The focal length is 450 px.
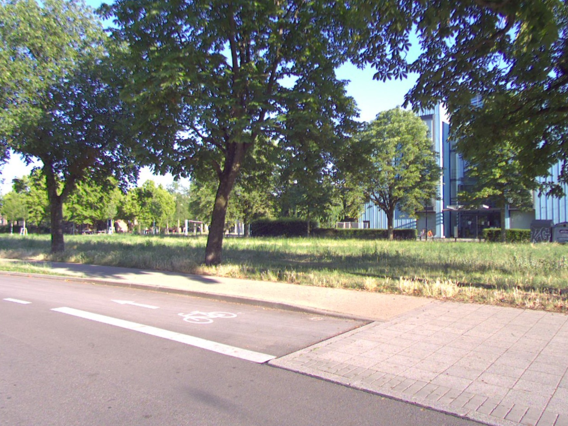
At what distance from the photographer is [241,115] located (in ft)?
35.7

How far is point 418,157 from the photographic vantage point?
34.8 meters

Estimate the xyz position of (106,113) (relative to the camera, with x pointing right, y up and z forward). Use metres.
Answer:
(-7.31, 3.99, 18.74)

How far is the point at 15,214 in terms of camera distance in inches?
2934

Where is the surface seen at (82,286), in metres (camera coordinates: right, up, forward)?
(-4.85, -1.72, 10.95)

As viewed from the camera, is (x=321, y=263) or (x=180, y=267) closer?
(x=180, y=267)

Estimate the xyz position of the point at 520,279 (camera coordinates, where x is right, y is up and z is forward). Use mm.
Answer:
(4566, -1250, 8697)

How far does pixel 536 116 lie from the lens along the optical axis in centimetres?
1046

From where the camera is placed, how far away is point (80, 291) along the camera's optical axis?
1002cm

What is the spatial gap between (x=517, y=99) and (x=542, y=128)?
128 centimetres

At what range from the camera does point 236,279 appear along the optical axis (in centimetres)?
1080

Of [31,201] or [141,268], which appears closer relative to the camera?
[141,268]

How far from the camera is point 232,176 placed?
13.0 metres

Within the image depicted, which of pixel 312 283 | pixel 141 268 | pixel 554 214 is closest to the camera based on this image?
pixel 312 283

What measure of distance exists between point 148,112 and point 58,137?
4421 mm

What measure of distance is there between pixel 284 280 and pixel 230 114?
13.3 feet

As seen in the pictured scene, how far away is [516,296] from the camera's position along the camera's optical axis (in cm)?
749

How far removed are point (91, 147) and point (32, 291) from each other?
9915 millimetres

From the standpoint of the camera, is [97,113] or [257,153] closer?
[257,153]

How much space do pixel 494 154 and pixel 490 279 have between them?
5.19 metres

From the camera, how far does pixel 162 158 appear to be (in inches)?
503

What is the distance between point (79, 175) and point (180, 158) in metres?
8.49

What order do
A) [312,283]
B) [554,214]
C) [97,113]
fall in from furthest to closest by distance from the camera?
[554,214] → [97,113] → [312,283]
